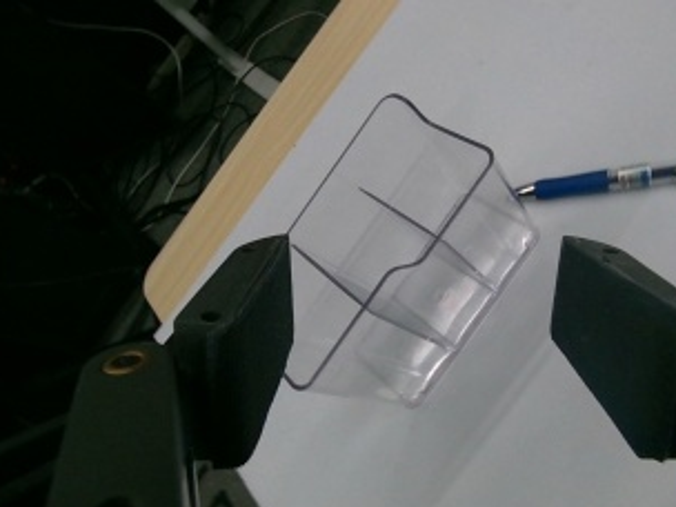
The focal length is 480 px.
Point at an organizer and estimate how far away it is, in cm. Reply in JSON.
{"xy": [414, 234], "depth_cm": 30.4}
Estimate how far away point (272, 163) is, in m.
0.441
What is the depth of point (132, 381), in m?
0.067
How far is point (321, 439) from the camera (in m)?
0.304
